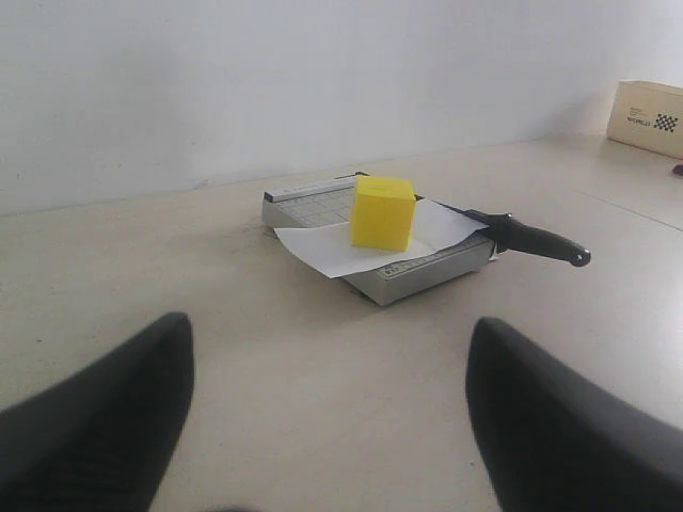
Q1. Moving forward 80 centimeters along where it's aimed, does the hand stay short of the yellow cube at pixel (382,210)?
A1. No.

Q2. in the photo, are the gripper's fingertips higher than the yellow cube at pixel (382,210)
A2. No.

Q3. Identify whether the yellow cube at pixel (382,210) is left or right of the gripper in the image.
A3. Right.

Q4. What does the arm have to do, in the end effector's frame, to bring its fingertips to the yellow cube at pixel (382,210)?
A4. Right 5.6 centimeters, down 9.5 centimeters, forward 40.5 centimeters.

